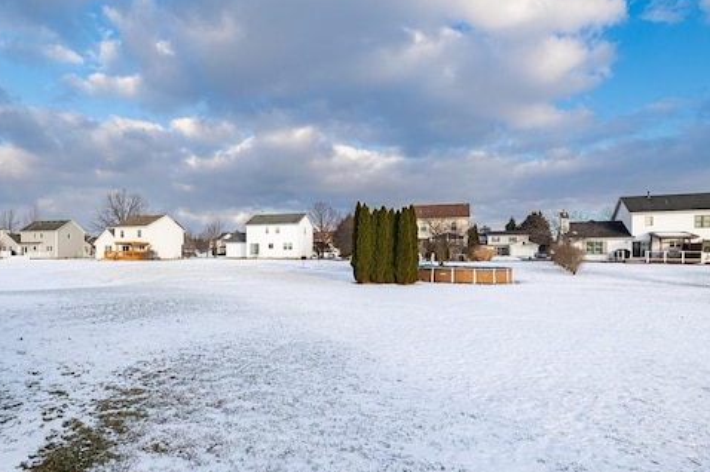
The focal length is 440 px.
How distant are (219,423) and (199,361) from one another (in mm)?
2920

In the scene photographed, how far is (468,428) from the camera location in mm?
5416

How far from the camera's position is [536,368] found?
8.05m

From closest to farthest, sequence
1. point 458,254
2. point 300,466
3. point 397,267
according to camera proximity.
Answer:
point 300,466 < point 397,267 < point 458,254

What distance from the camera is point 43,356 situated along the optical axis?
7.74 metres

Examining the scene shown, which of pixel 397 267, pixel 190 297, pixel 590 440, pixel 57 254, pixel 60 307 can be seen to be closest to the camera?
pixel 590 440

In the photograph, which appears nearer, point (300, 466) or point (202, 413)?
point (300, 466)

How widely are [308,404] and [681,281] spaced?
30.0 metres

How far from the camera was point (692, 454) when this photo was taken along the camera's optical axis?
495 cm

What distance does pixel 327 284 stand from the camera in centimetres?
2394

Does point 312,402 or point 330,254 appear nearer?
point 312,402

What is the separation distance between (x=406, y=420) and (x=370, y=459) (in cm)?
116

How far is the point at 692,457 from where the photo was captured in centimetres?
488

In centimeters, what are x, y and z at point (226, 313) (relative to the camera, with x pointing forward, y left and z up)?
(1312, 400, -241)

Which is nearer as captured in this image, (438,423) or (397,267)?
(438,423)

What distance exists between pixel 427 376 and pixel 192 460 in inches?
170

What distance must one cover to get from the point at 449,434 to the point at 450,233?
187ft

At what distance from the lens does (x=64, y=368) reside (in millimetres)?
7085

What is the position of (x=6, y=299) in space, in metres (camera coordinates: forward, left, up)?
(15.51, 13.44, -2.41)

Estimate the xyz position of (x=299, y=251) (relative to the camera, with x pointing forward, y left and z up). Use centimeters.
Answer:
(6243, 819, -230)

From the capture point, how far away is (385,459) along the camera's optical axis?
4.51 m

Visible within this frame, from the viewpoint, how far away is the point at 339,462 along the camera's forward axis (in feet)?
14.4

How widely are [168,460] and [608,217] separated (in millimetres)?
84188
